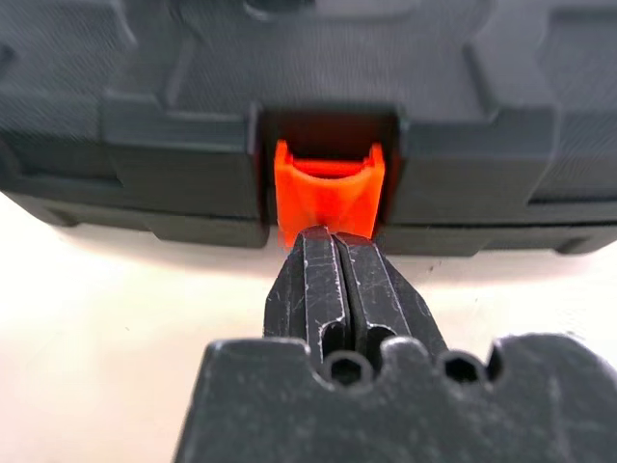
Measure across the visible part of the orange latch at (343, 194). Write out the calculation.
True size: about 2.6 cm
Edges: (275, 194), (381, 194)
Size in the image = 381 - 275 = 106 px
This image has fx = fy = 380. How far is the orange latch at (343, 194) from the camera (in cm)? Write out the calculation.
Depth = focal length * true size / size in the image = 380 * 2.6 / 106 = 9.3 cm
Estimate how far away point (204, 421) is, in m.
0.035
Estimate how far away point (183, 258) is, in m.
0.139
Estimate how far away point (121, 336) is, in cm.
12.6
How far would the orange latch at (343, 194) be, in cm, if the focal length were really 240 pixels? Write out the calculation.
Depth = focal length * true size / size in the image = 240 * 2.6 / 106 = 5.9 cm
